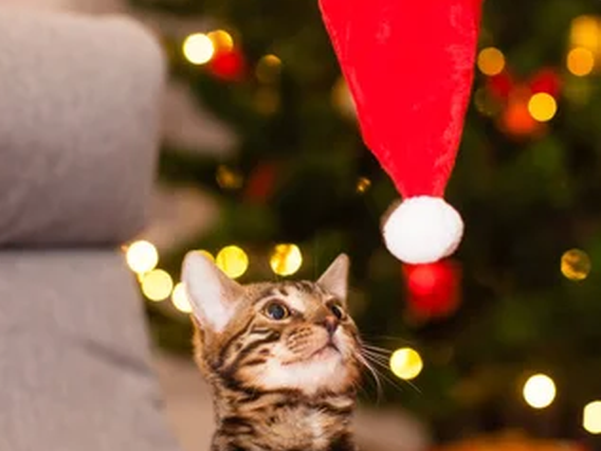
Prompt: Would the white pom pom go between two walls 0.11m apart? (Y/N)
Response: Y

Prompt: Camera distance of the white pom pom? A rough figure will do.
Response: 1.5m

